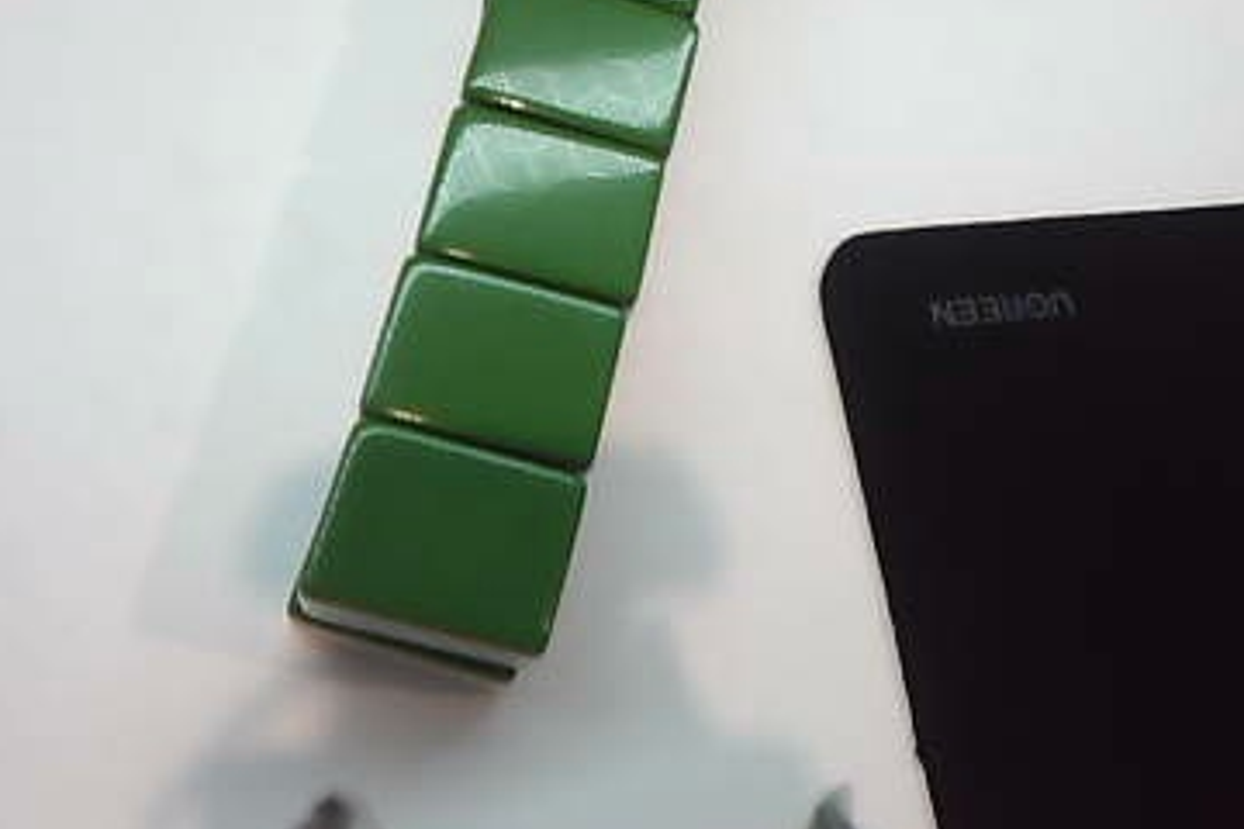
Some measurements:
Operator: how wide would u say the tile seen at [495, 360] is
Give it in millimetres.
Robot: 42 mm
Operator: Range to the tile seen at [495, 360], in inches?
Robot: 11.3 in
